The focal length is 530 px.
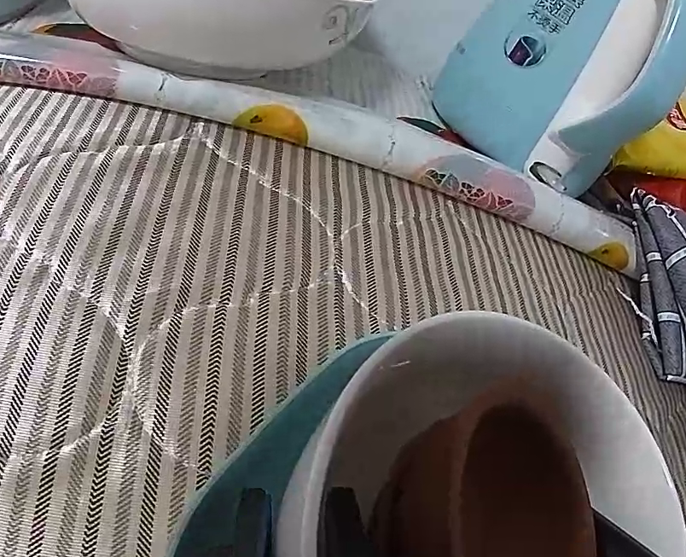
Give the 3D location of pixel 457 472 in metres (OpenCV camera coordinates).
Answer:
(0.022, 0.036, 0.093)

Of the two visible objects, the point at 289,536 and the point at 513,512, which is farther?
the point at 513,512

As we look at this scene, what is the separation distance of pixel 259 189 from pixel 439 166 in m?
0.105

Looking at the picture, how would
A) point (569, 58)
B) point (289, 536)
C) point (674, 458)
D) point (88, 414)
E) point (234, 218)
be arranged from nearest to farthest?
1. point (289, 536)
2. point (88, 414)
3. point (234, 218)
4. point (674, 458)
5. point (569, 58)

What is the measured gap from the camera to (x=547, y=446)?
0.129 metres

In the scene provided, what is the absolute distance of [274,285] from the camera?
0.692ft

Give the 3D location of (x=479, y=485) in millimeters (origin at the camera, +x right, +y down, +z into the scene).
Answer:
(37, 54, 128)

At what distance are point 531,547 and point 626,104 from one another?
244 mm

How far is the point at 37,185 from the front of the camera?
0.193 metres

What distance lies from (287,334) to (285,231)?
5.5cm

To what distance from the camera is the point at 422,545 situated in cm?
9.1

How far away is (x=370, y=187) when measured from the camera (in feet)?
0.932

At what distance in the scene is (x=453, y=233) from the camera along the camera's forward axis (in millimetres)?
290

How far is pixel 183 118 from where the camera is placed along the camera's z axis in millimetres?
259

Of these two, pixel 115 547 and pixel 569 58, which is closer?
pixel 115 547

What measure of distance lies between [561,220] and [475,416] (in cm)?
25.2

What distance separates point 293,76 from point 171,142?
4.97 inches

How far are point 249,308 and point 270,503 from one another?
0.343ft

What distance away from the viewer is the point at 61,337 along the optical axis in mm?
157

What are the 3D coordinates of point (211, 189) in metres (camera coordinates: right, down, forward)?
(-0.059, -0.042, 0.232)

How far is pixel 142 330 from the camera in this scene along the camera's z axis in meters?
0.173

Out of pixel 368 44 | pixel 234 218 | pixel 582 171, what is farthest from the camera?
pixel 368 44

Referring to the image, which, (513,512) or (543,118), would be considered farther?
(543,118)
